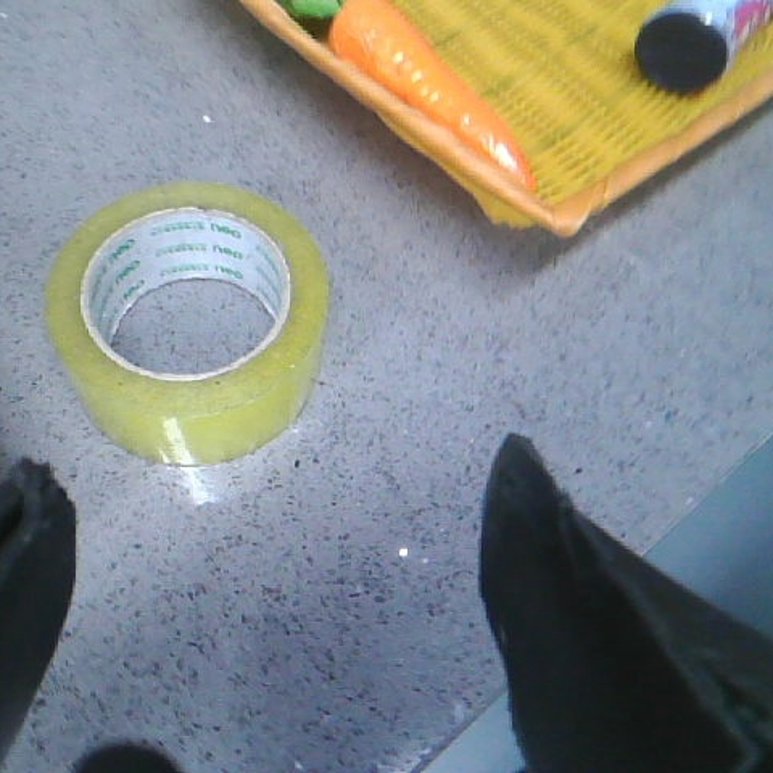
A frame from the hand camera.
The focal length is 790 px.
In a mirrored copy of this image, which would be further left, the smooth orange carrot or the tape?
the smooth orange carrot

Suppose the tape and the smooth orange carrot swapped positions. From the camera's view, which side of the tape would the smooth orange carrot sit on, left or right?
left

